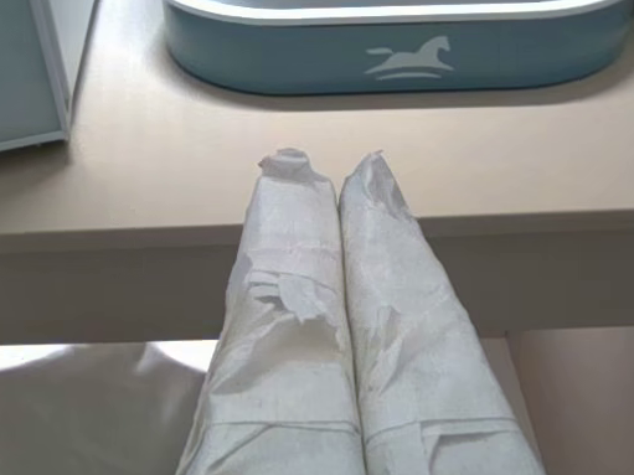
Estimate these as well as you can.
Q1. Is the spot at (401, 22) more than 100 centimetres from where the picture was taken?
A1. Nope.

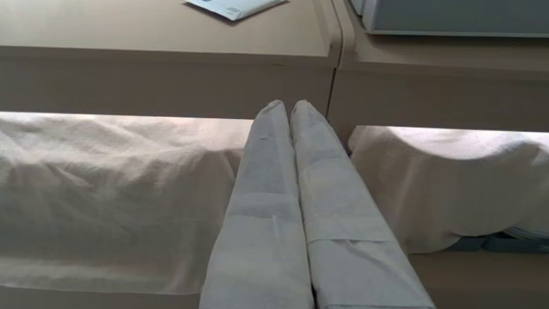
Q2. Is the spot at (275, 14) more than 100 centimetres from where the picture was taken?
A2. Nope.

